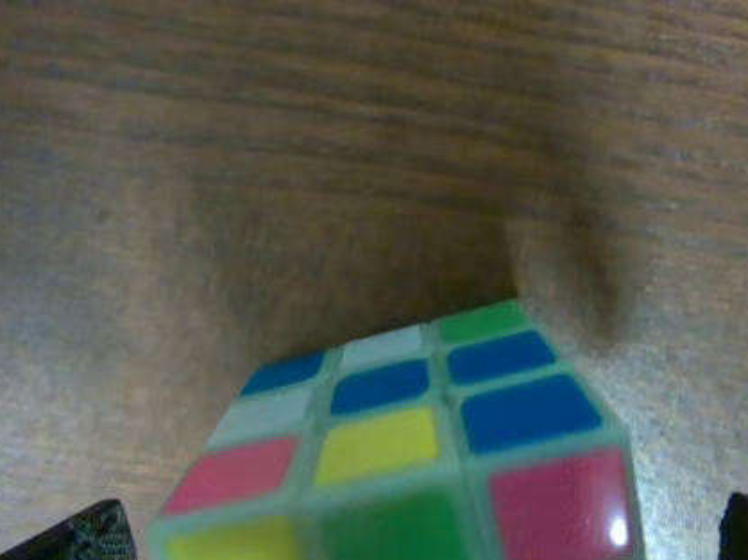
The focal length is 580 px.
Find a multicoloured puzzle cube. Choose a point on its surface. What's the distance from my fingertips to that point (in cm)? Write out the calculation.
Where the fingertips would meet: at (410, 533), depth ≈ 9.5 cm
Multicoloured puzzle cube: at (403, 510), depth ≈ 6.5 cm
Forward = object depth - fingertip depth = 6.5 - 9.5 = -3.0 cm
Right of the fingertips ≈ -0.1 cm
Down from the fingertips ≈ -1.3 cm
Distance = sqrt(forward^2 + right^2 + down^2) = sqrt((-3.0)^2 + (-0.1)^2 + (-1.3)^2) = 3.3 cm
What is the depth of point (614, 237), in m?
0.114
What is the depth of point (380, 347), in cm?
10.9
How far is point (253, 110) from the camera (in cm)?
10.6
